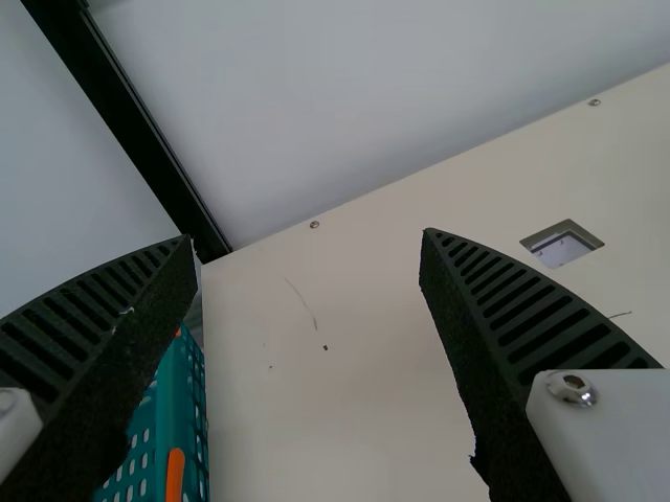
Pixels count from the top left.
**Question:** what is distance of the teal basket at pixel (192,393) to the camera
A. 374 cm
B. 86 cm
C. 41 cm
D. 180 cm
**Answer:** C. 41 cm

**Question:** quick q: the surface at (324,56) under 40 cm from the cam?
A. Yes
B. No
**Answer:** B. No

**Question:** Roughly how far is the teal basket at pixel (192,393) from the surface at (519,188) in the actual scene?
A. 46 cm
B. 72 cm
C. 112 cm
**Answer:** A. 46 cm

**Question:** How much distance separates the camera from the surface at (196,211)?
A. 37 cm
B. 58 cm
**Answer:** B. 58 cm

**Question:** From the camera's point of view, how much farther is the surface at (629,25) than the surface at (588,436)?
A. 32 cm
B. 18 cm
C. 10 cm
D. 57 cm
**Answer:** D. 57 cm

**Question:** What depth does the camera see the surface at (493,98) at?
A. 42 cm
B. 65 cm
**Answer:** B. 65 cm

